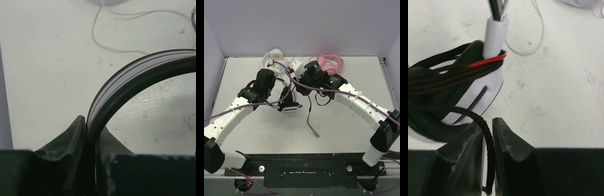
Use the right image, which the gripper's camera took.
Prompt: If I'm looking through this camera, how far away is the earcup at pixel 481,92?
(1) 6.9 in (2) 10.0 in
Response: (1) 6.9 in

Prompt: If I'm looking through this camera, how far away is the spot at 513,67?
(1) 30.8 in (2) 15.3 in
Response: (2) 15.3 in

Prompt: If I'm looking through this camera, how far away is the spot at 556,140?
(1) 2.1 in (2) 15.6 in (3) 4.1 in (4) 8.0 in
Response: (2) 15.6 in

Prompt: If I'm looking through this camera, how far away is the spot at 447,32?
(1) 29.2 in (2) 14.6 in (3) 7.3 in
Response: (2) 14.6 in

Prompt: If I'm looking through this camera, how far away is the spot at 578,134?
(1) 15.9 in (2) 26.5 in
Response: (1) 15.9 in

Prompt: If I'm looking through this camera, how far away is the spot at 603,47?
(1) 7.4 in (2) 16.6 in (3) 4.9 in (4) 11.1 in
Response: (2) 16.6 in

